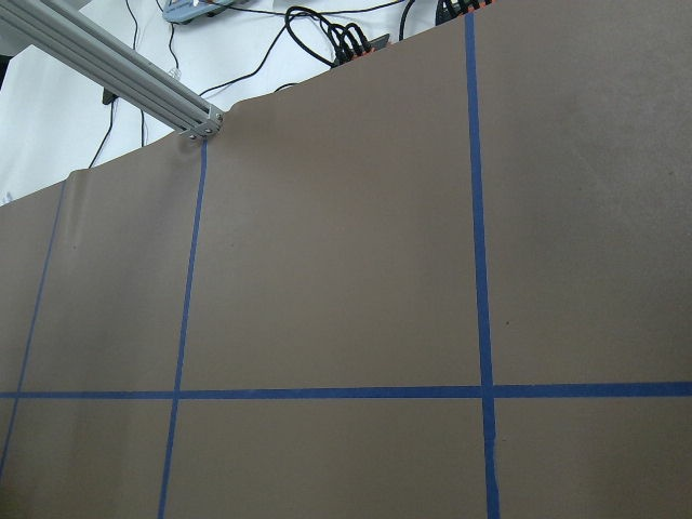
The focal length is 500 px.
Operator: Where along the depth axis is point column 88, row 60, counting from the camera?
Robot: 58.7 cm or so.
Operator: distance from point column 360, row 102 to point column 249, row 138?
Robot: I'd say 17.9 cm.
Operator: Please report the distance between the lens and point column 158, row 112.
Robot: 68.4 cm, roughly.
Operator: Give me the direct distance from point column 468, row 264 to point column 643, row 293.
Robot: That's roughly 14.3 cm.
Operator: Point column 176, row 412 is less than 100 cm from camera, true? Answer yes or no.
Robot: Yes
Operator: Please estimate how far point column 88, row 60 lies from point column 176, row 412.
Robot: Close to 43.7 cm.
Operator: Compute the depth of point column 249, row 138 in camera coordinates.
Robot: Roughly 68.9 cm from the viewpoint.
